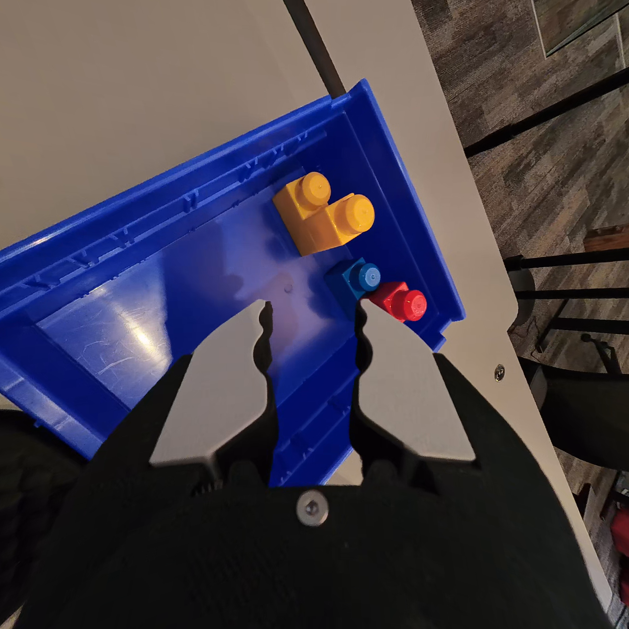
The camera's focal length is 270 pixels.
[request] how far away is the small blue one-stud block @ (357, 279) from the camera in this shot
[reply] 25.5 centimetres.
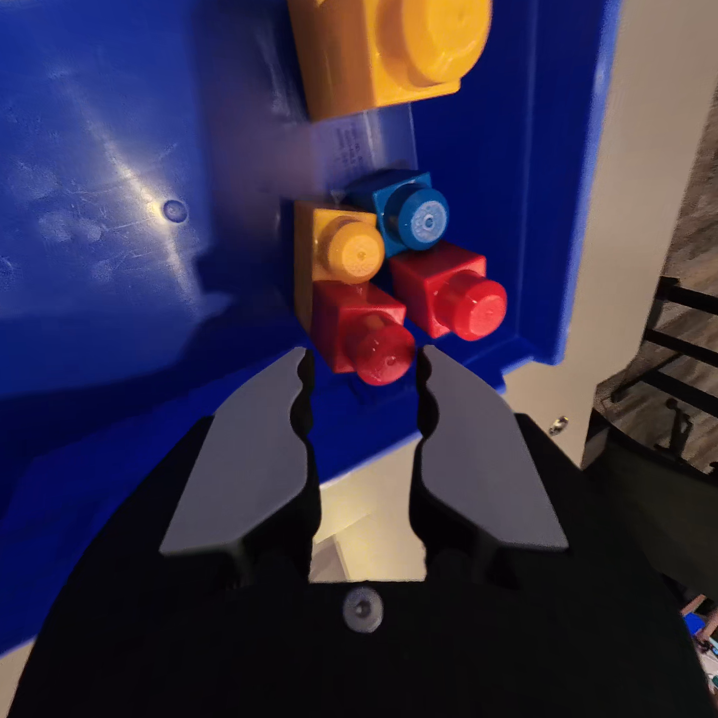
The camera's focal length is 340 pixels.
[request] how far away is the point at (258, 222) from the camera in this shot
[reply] 18.3 centimetres.
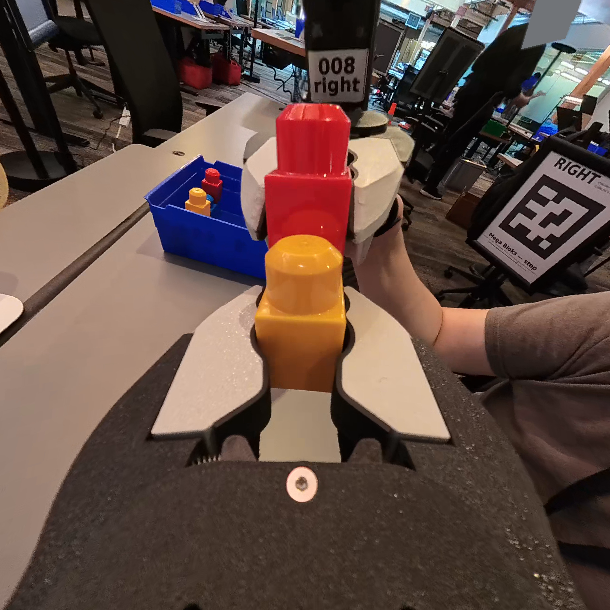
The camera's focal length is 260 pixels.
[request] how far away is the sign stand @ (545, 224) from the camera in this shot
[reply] 65.7 centimetres.
